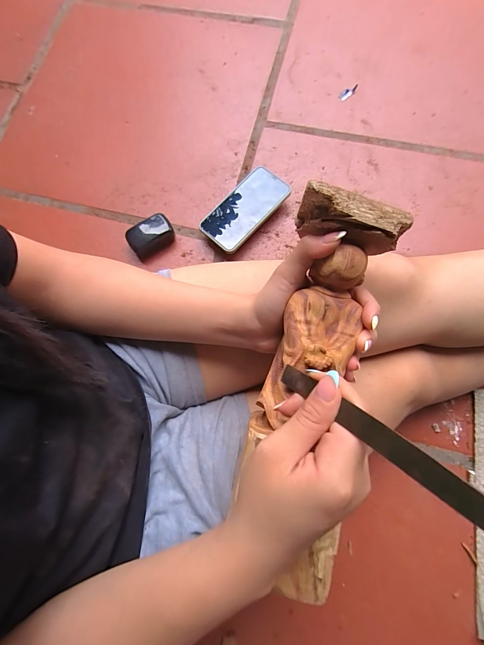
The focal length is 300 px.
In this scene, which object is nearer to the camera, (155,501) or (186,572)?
(186,572)

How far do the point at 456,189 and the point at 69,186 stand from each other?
704 millimetres

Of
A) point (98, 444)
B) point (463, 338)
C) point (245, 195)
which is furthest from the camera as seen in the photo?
point (245, 195)

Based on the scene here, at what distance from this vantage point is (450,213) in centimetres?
51.5

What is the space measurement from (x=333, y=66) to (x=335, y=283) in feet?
2.005

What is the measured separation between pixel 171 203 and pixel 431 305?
442 mm

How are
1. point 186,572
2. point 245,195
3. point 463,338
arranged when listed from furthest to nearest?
1. point 245,195
2. point 463,338
3. point 186,572

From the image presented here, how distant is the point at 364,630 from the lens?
38.3cm

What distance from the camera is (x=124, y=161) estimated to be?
574mm

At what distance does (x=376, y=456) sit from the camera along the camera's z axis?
0.428m

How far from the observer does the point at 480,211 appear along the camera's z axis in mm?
515

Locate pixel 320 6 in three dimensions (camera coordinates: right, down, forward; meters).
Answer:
(0.171, -0.688, 0.652)

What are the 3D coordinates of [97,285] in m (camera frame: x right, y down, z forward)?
(-0.141, -0.036, 0.292)

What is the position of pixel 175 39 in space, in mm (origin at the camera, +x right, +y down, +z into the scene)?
(-145, -618, 652)

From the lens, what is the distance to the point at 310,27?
633 millimetres

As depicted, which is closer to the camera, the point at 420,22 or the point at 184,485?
the point at 184,485

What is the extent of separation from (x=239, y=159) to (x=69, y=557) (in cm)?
60.3

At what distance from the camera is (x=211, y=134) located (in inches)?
22.65

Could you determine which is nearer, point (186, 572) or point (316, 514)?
point (316, 514)

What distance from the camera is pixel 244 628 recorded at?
15.55 inches

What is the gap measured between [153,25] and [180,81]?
0.195 meters

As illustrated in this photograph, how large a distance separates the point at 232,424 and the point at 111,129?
0.618m

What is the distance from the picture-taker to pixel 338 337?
0.245 m
